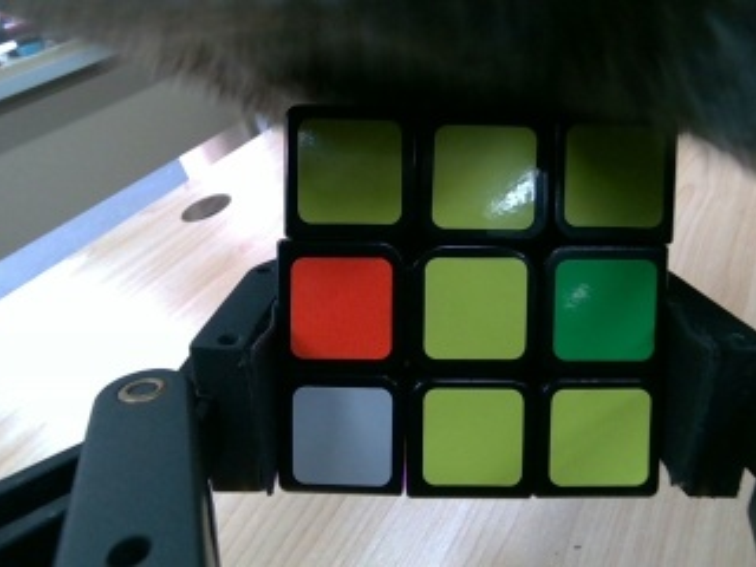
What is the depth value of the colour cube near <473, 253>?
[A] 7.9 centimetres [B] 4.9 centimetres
[A] 7.9 centimetres
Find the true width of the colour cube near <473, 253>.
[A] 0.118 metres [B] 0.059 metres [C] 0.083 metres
[B] 0.059 metres
